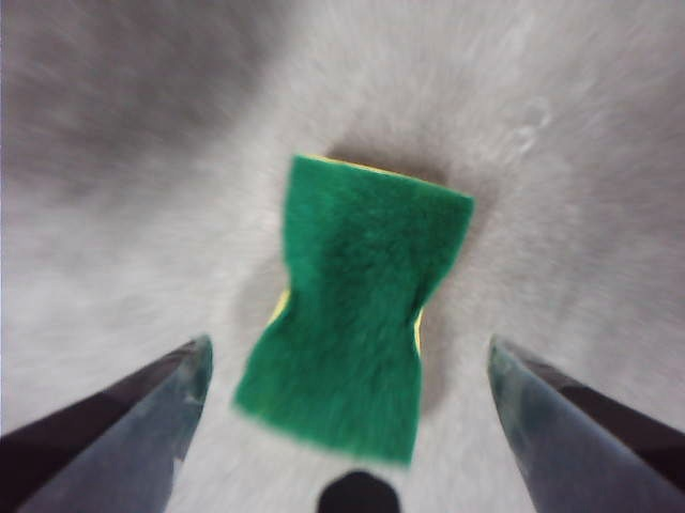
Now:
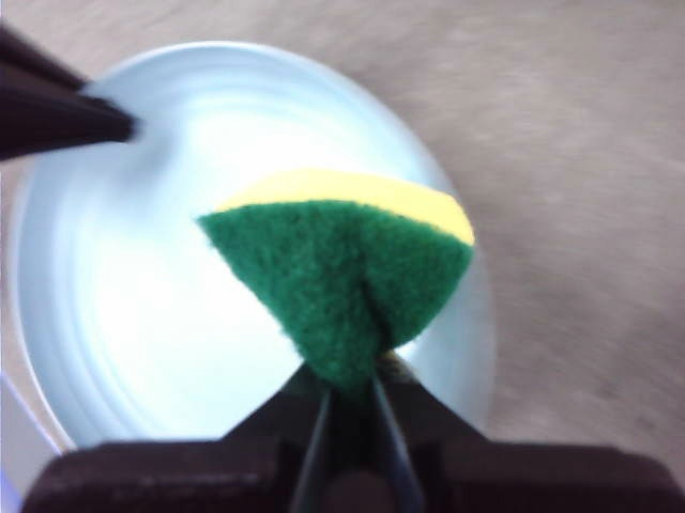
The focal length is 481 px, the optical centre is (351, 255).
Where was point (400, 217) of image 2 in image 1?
moved
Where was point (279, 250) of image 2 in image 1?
moved
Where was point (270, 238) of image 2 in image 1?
moved
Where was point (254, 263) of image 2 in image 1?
moved
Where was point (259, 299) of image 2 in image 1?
moved
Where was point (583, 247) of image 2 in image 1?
out of view
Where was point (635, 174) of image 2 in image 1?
out of view
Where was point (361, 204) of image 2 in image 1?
moved
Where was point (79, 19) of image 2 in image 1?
out of view
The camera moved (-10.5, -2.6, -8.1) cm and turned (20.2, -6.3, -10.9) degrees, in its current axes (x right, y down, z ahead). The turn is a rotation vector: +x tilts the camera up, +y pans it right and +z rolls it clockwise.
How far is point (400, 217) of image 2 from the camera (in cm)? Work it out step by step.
Same point in image 1: it moved, so can't triangulate
Depth ≈ 10.6 cm
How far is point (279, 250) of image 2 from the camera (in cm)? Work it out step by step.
Same point in image 1: it moved, so can't triangulate
Depth ≈ 10.2 cm
